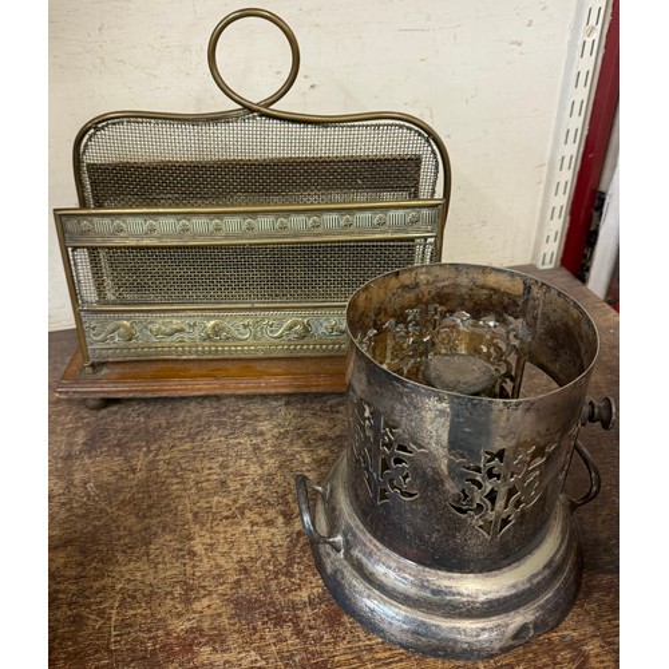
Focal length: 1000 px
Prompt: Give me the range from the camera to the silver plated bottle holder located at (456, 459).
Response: Somewhere near 46.2 cm.

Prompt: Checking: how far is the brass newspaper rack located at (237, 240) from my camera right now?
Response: 61.2 cm, roughly.

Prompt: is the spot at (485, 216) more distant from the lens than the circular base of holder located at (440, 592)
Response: yes

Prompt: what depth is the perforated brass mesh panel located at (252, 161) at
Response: About 64.7 cm from the camera.

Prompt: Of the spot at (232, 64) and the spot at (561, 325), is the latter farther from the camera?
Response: no

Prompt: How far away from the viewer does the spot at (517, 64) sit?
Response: Its depth is about 75.0 cm.

